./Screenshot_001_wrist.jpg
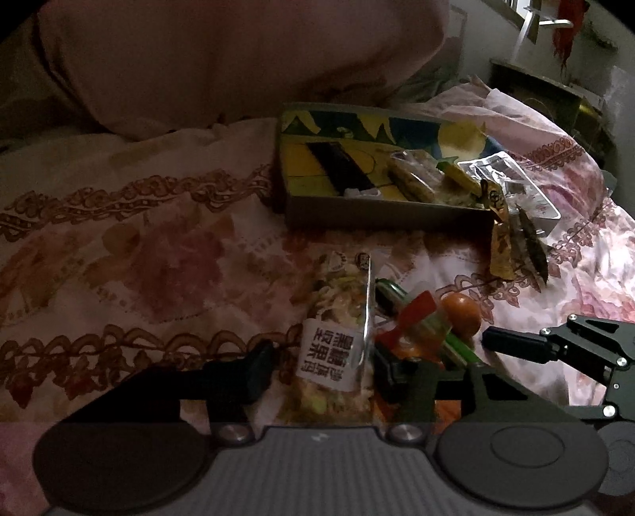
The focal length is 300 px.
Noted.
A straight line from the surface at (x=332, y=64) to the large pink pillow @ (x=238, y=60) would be 7.5 inches long.
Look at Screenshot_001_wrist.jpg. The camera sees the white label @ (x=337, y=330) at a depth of 5.4 inches.
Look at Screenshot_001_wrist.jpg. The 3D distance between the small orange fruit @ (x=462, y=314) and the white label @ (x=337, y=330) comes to 3.7 inches.
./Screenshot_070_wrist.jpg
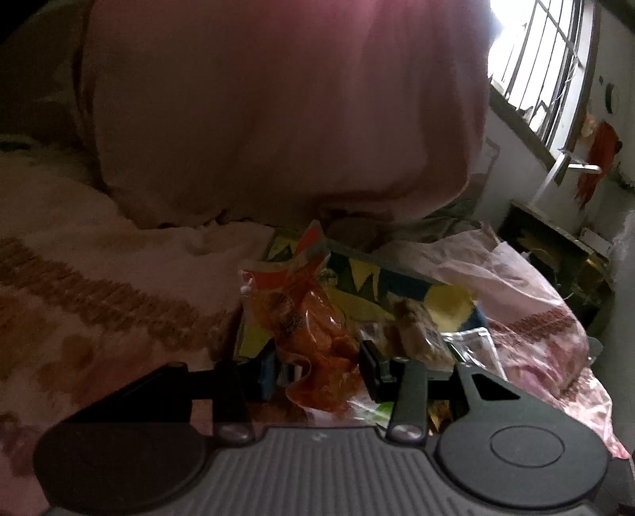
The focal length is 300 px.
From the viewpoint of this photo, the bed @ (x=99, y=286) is 9.2 inches away.
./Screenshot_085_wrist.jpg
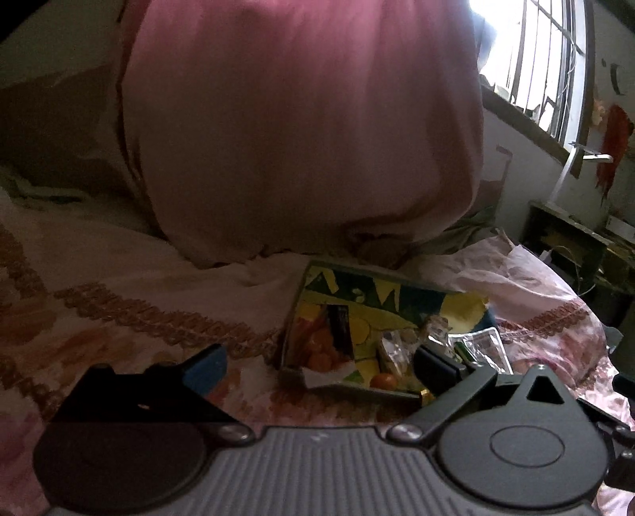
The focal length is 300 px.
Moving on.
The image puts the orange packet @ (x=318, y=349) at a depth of 14.2 inches.
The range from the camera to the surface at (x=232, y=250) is 22.6 inches.
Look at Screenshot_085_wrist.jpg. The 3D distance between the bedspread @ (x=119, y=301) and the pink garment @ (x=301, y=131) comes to 18.4 inches.
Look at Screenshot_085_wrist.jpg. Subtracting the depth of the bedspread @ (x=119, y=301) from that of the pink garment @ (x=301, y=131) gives 8.7 inches.
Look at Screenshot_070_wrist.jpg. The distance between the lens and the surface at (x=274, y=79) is 17.1 inches.
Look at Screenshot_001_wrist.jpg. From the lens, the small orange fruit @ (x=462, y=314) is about 7.0 inches away.
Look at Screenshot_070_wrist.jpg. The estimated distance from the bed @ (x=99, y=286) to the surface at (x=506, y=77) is 52.7 inches.
